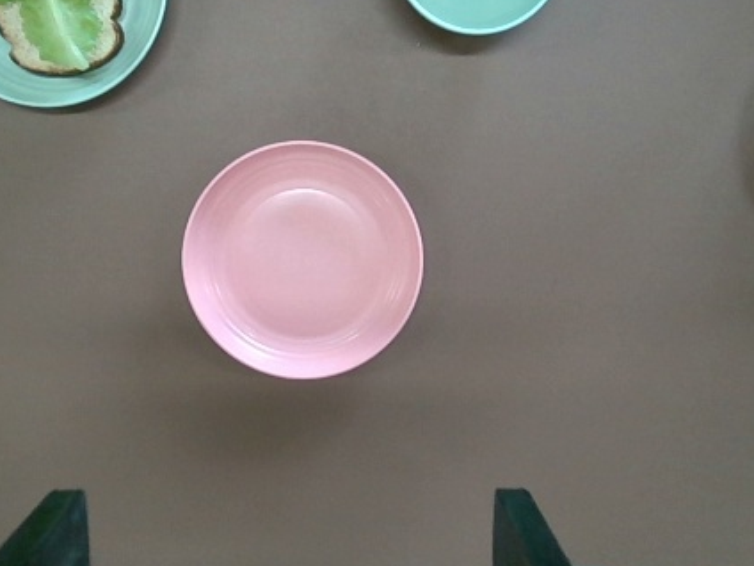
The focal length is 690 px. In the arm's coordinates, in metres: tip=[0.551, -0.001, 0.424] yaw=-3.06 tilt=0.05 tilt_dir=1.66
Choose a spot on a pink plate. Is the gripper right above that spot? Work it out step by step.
Pink plate: at (301, 260)
Going straight down, the gripper lands at: (324, 248)
Offset right in the image ≈ -0.021 m
Offset up in the image ≈ -0.010 m
Image right, in the arm's axes = (cos(yaw), sin(yaw)) = (cos(-3.06), sin(-3.06)) = (-0.997, -0.082)
Image up, in the arm's axes = (-sin(yaw), cos(yaw)) = (0.082, -0.997)
Move = offset right × image right + offset up × image up = -0.021 × (-0.997, -0.082) + (-0.010) × (0.082, -0.997) = (0.020, 0.012) m
Target = tip + move = (0.551, -0.001) + (0.020, 0.012) = (0.571, 0.011) m
Distance to move = √(0.020² + 0.012²) = 0.023 m
Lined up (within 0.02 m)? 0.023 ≥ 0.02, so no
